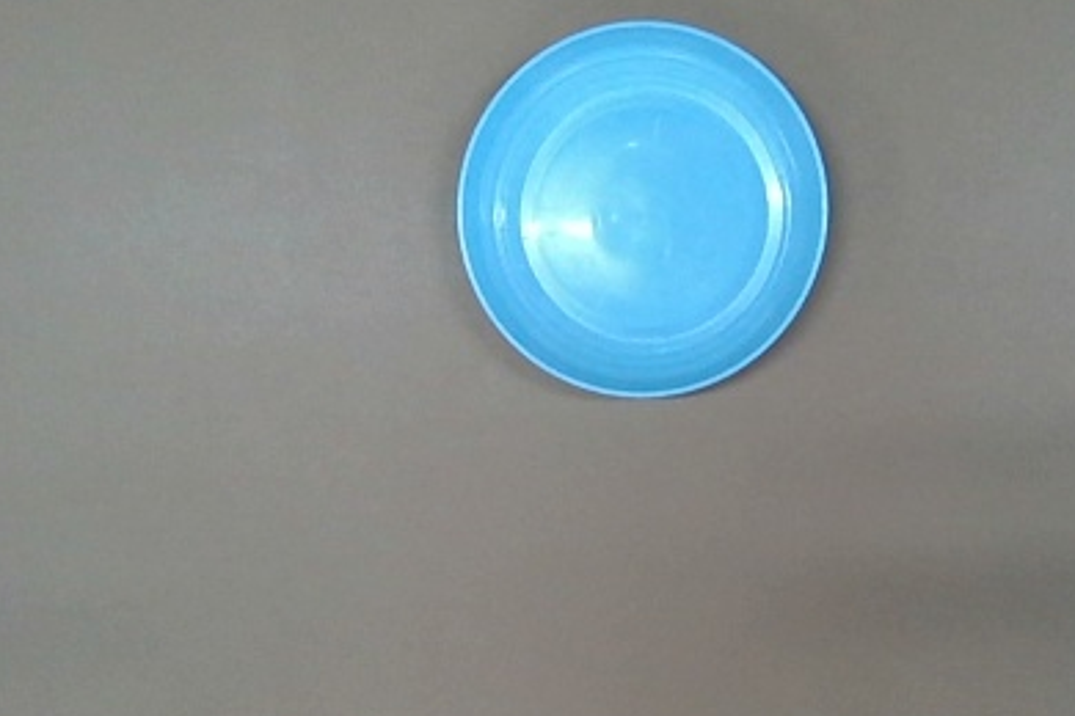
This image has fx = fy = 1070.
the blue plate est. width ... 198 millimeters
